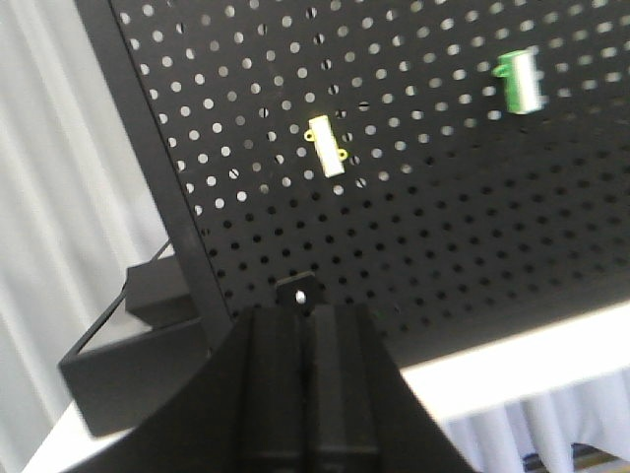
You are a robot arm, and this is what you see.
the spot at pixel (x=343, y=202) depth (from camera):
32.4 cm
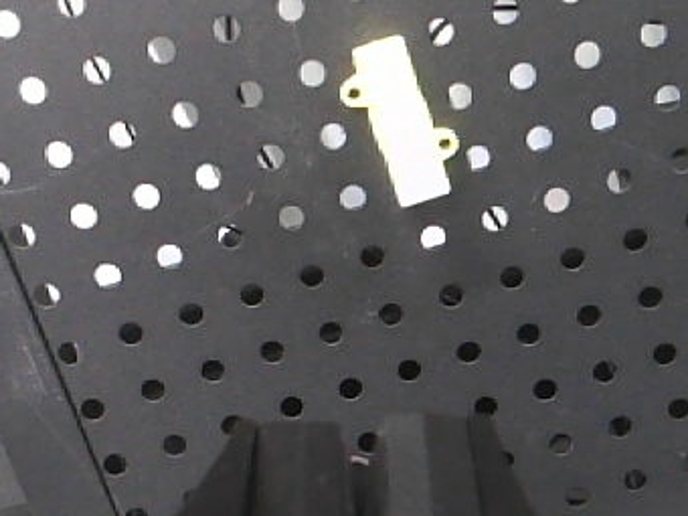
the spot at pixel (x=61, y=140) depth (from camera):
22.7 cm
